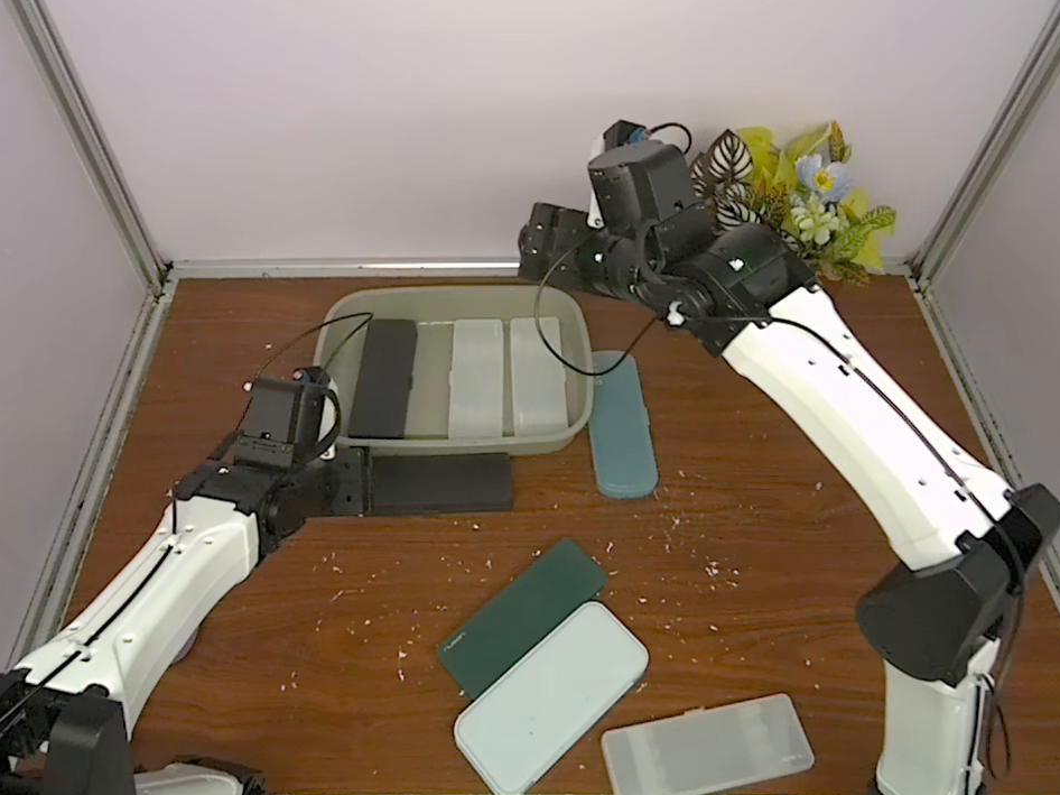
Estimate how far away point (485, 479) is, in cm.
99.6
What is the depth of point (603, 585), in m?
0.908
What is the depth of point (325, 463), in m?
0.787
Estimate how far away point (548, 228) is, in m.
0.693
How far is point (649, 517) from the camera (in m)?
0.971
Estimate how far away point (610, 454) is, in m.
1.011
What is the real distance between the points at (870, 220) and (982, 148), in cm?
27.5
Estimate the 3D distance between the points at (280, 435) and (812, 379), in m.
0.415
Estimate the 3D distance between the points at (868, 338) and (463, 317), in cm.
57.4
